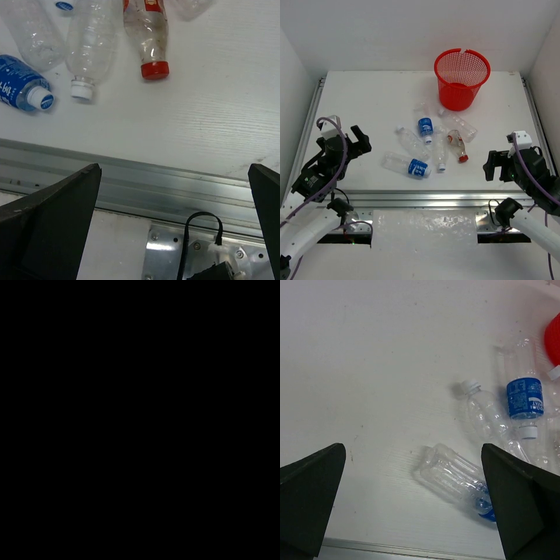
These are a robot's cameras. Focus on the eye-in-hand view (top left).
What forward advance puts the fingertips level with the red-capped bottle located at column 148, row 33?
9.7 in
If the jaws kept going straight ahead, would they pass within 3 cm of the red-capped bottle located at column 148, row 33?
No
